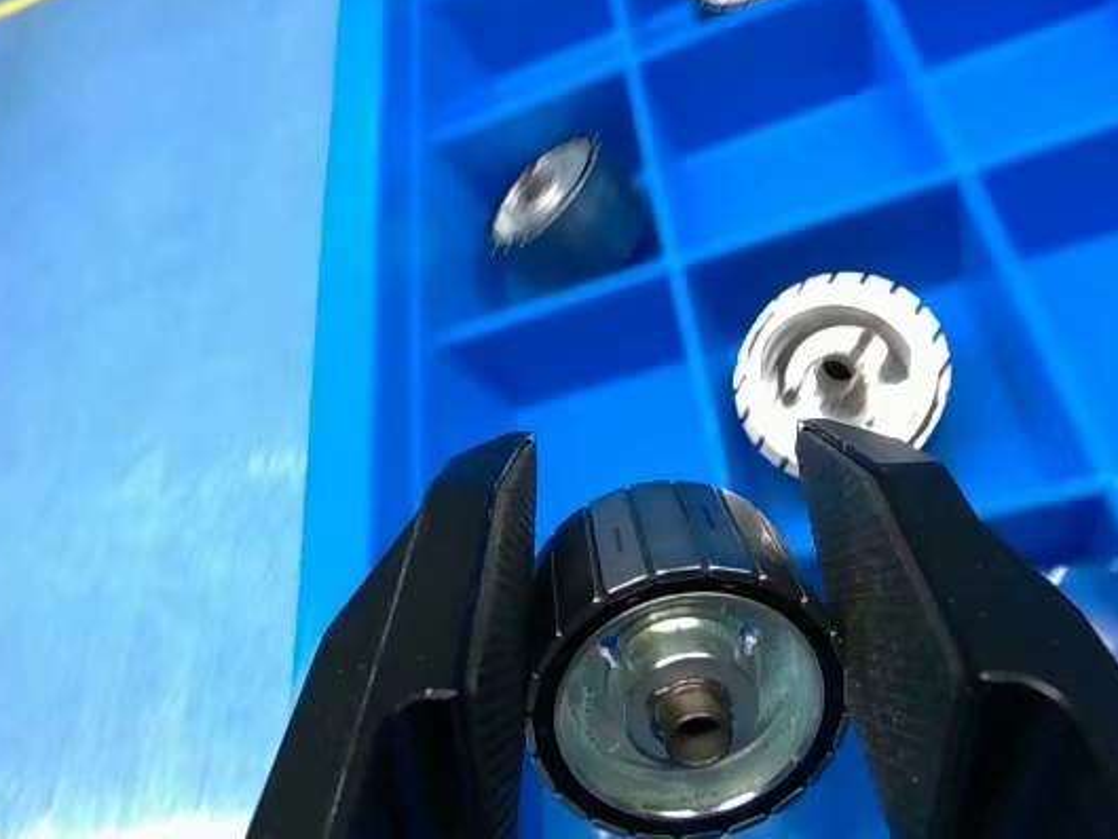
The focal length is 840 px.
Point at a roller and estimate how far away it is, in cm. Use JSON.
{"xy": [690, 683], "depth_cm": 8.5}
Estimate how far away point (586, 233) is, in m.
0.182
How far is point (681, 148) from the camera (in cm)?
20.6
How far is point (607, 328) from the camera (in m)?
0.169
